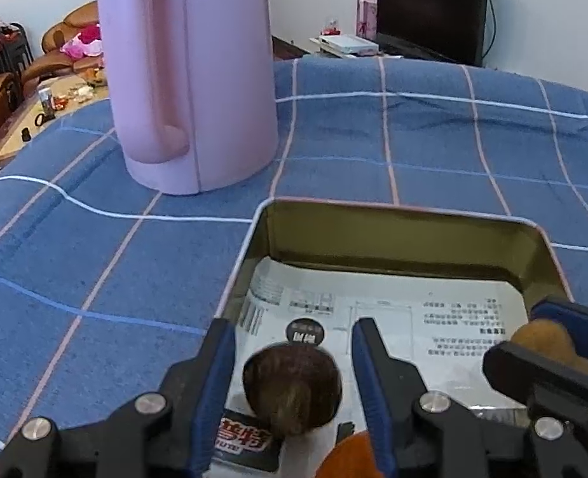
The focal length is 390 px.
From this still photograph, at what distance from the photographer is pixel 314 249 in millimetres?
216

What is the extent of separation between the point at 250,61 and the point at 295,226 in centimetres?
13.7

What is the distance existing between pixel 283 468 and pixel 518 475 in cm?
9.6

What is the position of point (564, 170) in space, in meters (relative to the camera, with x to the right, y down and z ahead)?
(0.261, -0.065, 0.305)

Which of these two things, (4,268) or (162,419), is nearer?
(162,419)

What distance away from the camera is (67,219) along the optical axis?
24.8cm

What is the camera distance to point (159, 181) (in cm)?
28.4

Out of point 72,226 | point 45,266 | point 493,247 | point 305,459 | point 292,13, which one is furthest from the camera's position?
point 292,13

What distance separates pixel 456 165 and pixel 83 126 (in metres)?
0.356

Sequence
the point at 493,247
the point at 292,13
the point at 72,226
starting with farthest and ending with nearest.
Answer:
the point at 292,13, the point at 72,226, the point at 493,247

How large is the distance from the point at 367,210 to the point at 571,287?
0.146 m

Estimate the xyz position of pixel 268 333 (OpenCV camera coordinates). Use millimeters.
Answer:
(-12, 46, 183)

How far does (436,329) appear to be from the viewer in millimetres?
185

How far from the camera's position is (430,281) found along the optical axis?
0.682 feet

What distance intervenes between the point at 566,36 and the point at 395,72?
50.46 inches

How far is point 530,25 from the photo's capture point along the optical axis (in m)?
1.169

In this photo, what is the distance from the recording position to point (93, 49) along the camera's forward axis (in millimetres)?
2520

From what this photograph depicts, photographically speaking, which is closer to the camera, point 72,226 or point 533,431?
point 533,431

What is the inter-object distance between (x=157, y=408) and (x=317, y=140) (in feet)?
0.997

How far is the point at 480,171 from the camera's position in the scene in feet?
1.001

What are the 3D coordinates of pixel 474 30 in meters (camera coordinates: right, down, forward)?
(0.748, -0.856, 1.312)

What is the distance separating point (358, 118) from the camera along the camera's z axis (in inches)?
13.92

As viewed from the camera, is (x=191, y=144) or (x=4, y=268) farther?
(x=191, y=144)
